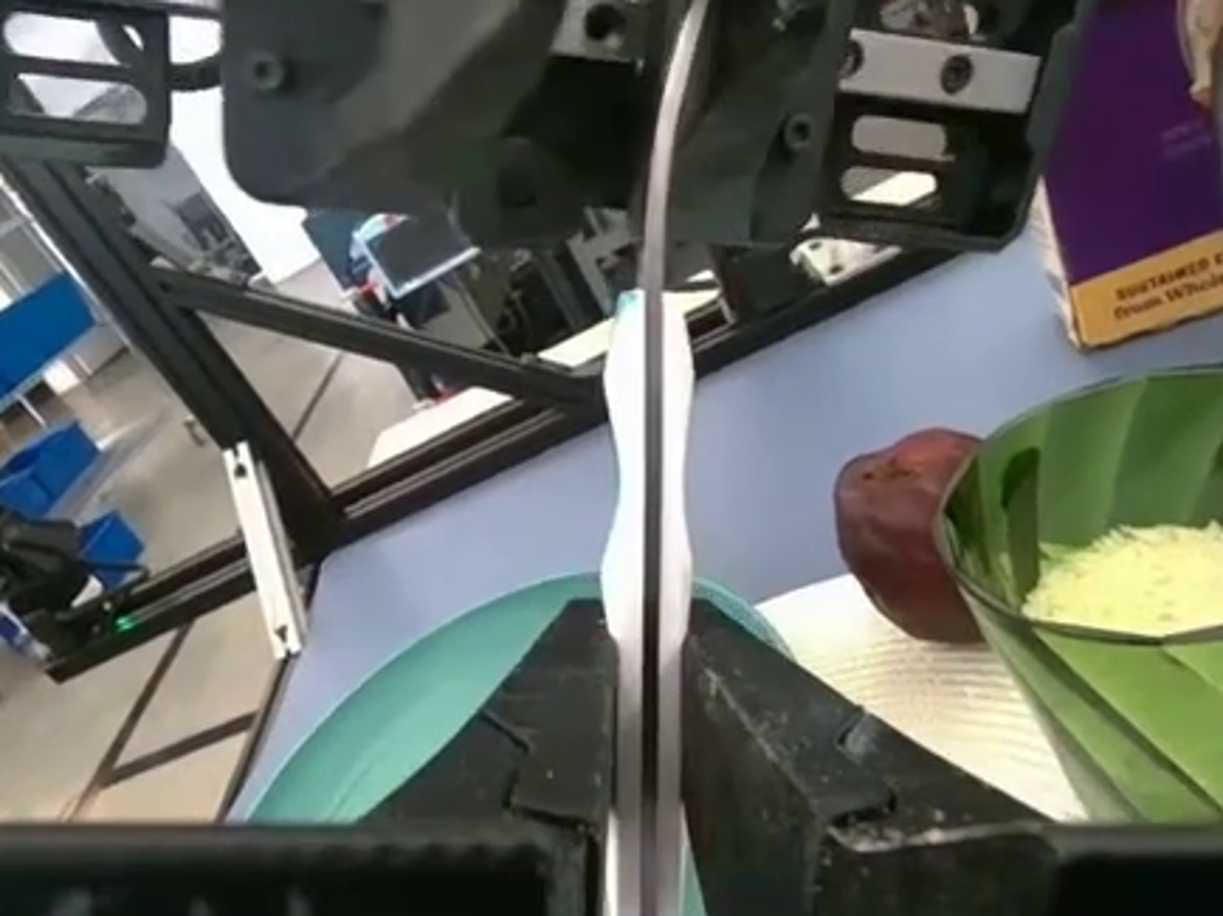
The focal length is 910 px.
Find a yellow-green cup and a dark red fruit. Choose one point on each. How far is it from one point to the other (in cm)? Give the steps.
Yellow-green cup: at (1162, 534), depth ≈ 22.8 cm
Dark red fruit: at (903, 534), depth ≈ 29.5 cm
Difference across the image ≈ 4.0 cm
Depth difference = 29.5 − 22.8 = 6.7 cm
Distance = √(difference across the image² + depth difference²) = √(4.0² + 6.7²) = 7.8 cm
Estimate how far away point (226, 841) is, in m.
0.035
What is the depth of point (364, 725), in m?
0.415
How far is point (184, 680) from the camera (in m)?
2.813
